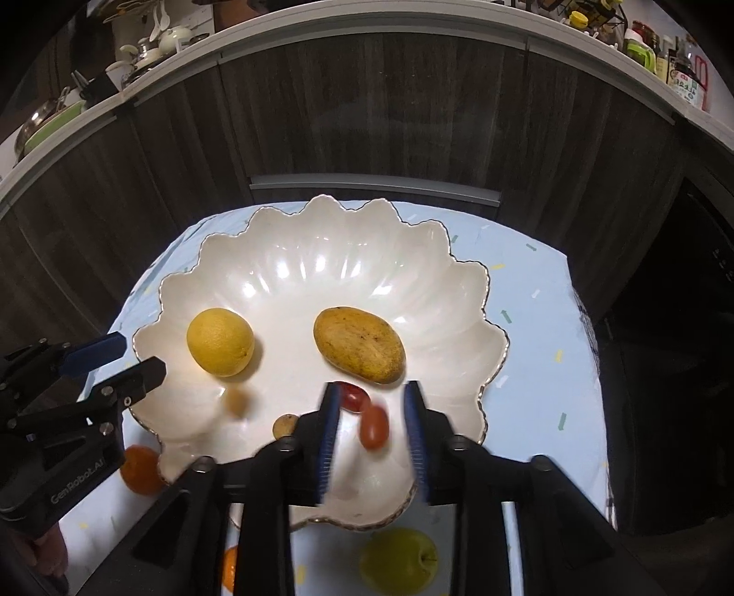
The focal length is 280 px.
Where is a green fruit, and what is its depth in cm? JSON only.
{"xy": [408, 549], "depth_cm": 11.5}
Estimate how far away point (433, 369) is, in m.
0.209
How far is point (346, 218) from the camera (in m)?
0.267
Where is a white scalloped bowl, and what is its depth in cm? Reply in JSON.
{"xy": [289, 267], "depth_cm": 27.5}
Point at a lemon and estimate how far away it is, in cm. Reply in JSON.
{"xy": [220, 338], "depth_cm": 18.9}
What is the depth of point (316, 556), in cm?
13.9
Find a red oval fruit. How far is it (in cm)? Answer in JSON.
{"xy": [373, 423], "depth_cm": 17.3}
